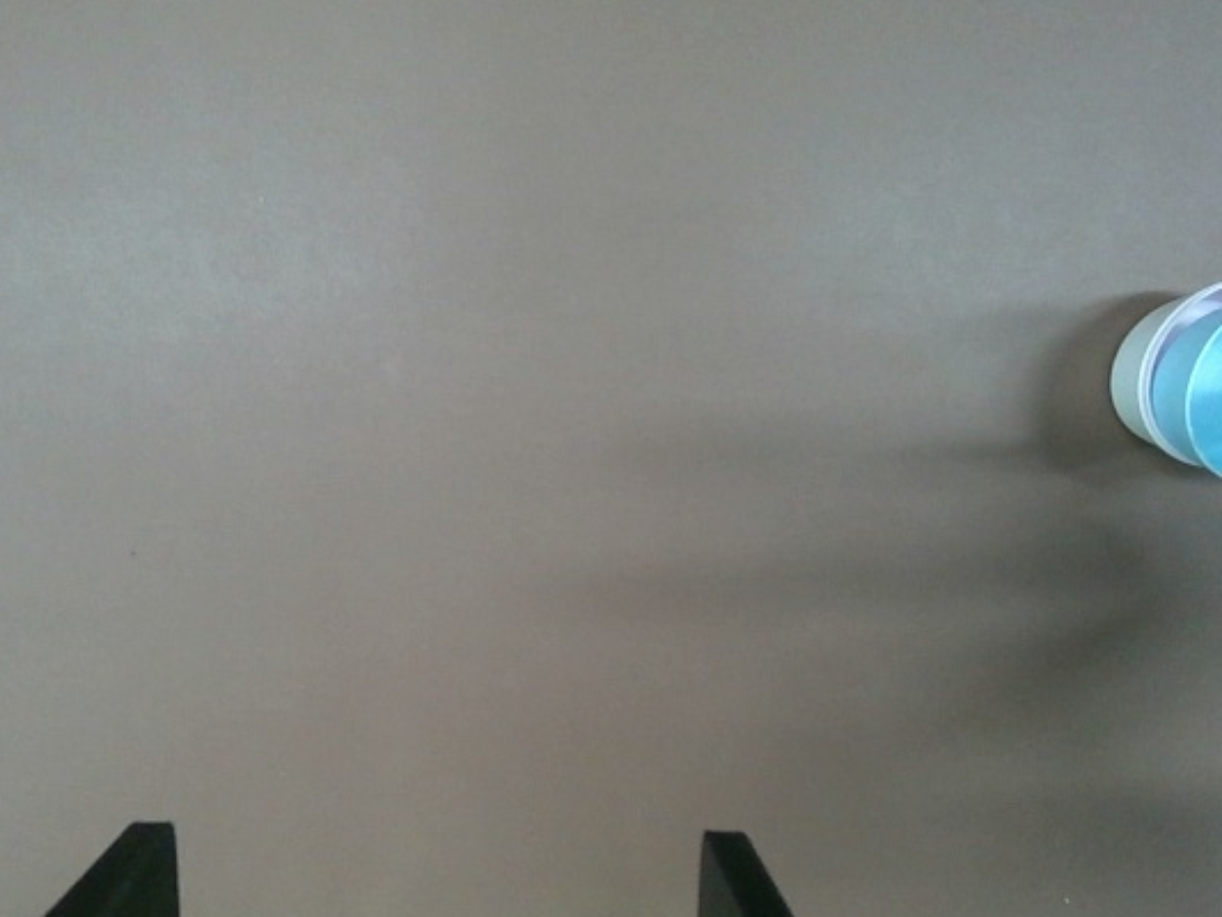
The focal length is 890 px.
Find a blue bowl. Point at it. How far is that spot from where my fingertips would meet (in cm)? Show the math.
Where the fingertips would meet: at (439, 882), depth ≈ 16.4 cm
Blue bowl: at (1188, 374), depth ≈ 52.9 cm
Ahead = object depth - fingertip depth = 52.9 - 16.4 = 36.5 cm
Right of the fingertips ≈ 42.7 cm
Down from the fingertips ≈ -16.5 cm
Distance = √(ahead² + right² + down²) = √(36.5² + 42.7² + (-16.5)²) = 58.5 cm
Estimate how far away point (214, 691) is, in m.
0.647
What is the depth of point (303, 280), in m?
0.590
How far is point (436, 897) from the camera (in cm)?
68.2
